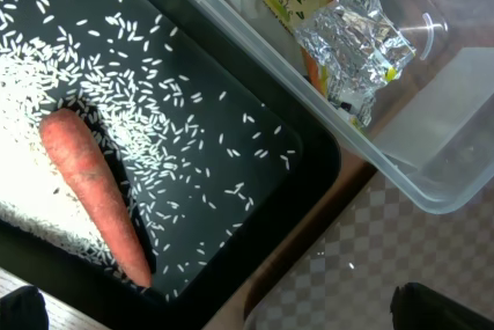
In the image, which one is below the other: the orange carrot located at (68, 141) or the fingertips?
The fingertips.
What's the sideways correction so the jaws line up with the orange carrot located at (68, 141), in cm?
Left by 8.6 centimetres.
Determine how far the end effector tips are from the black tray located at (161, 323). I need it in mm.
About 208 millimetres.
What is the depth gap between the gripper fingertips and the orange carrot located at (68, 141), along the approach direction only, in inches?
About 5.2 inches.
